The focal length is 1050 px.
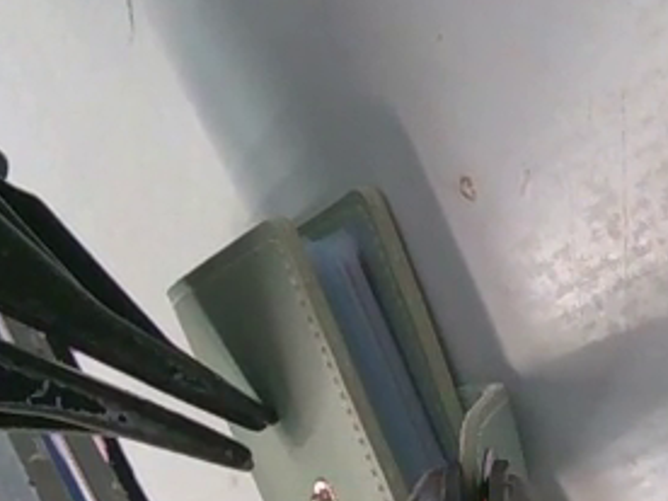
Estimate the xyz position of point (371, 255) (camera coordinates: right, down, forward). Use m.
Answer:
(0.008, 0.001, 0.198)

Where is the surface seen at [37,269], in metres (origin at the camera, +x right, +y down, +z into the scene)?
(-0.050, 0.004, 0.189)

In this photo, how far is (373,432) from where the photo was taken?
189 mm

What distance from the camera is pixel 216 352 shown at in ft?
0.724

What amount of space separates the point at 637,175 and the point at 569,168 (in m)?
0.013

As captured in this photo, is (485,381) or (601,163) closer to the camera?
(601,163)

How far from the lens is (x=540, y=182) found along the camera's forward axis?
16.1 cm

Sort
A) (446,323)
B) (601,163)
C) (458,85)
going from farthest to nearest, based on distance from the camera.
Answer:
(446,323) → (458,85) → (601,163)

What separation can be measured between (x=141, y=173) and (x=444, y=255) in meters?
0.122

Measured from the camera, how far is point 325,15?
195mm

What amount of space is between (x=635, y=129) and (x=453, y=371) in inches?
2.75

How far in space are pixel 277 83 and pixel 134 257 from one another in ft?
0.363

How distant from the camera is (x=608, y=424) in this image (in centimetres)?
16.5

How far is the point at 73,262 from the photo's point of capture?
0.232 meters

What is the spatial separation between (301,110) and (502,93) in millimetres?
59

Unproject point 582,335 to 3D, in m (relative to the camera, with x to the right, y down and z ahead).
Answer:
(0.040, 0.013, 0.164)

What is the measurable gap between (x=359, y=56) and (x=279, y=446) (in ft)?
0.257

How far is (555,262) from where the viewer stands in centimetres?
16.4

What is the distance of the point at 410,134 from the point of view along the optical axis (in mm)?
185

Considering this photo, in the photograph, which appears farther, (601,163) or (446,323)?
(446,323)

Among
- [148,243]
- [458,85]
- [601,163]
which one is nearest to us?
[601,163]

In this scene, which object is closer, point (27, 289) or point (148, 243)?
point (27, 289)

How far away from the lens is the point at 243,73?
0.226 meters
